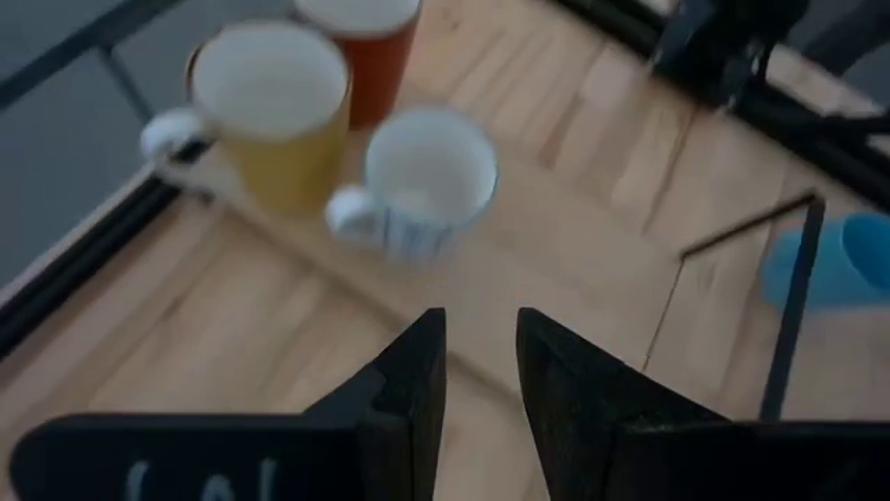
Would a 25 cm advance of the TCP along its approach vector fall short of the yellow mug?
no
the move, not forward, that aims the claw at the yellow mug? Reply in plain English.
Move the gripper 11.9 cm left and 6.7 cm up.
